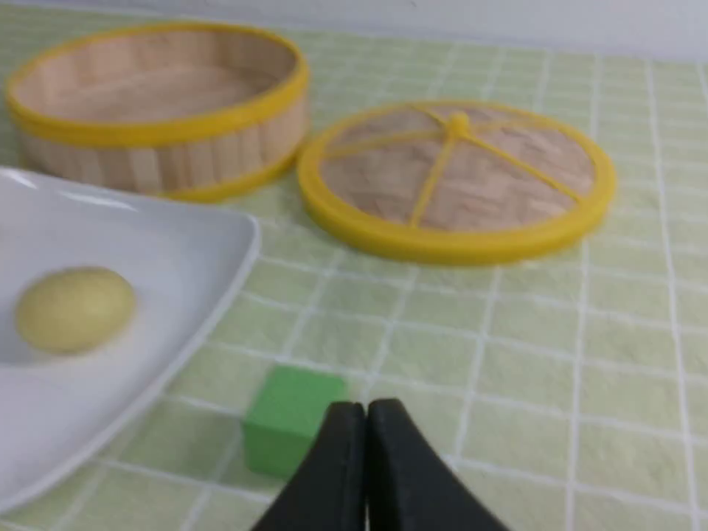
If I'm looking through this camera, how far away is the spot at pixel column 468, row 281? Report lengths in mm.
I'd estimate 397 mm.
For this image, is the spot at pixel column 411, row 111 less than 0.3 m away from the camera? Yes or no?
no
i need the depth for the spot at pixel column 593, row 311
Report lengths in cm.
About 37.6 cm from the camera.
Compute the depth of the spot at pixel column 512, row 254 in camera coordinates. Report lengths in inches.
Somewhere near 16.0 in.
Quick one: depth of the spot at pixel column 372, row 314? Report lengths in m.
Approximately 0.373 m.
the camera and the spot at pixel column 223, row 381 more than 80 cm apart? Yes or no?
no
